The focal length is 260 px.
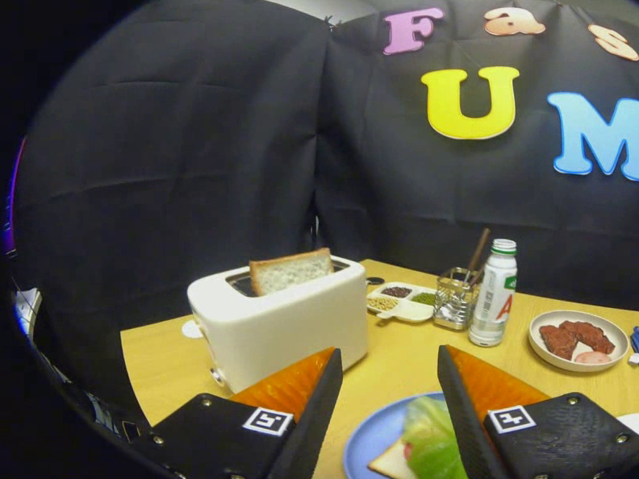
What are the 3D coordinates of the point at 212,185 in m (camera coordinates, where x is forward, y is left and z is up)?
(0.790, 0.354, 0.196)

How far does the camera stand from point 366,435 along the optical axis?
0.189 meters

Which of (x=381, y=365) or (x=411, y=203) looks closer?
(x=381, y=365)

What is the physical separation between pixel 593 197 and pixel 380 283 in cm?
64.8

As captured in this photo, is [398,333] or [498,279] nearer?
[498,279]

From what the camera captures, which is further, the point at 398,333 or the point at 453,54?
the point at 453,54

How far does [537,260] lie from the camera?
1.743 ft

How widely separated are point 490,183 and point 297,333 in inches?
26.21

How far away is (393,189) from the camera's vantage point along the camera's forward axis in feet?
2.644

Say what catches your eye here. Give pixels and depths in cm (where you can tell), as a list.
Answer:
- white plate (553, 357): 22.7 cm
- green cap (504, 247): 31.3 cm
- pale wooden worktop (406, 357): 35.3 cm
- white toaster (281, 321): 23.6 cm
- clear glass holder (456, 299)
- leafy greens (432, 439): 16.1 cm

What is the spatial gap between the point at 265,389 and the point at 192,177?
806mm

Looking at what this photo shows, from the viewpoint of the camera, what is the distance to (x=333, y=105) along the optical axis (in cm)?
92.4

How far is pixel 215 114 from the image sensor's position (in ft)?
2.408

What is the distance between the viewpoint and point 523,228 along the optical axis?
0.552 meters

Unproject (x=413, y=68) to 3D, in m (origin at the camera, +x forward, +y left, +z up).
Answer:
(0.703, -0.273, 0.705)

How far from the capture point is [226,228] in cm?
84.6

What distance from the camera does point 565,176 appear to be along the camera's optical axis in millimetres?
447

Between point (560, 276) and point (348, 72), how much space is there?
1.127m
